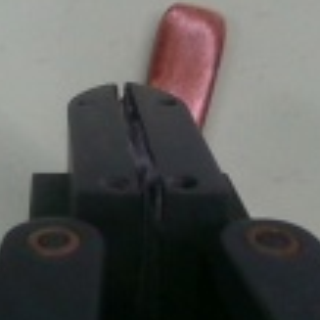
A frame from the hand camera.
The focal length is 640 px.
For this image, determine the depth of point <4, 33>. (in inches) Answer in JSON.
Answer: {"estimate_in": 6.2}
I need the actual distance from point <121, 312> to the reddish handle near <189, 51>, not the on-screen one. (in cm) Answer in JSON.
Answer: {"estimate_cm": 9.1}
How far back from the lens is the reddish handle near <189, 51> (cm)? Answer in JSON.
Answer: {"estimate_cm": 15.7}
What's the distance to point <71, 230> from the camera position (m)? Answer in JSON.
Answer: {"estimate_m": 0.073}
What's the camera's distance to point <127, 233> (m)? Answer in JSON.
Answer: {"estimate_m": 0.079}
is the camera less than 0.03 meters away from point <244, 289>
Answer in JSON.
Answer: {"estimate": false}
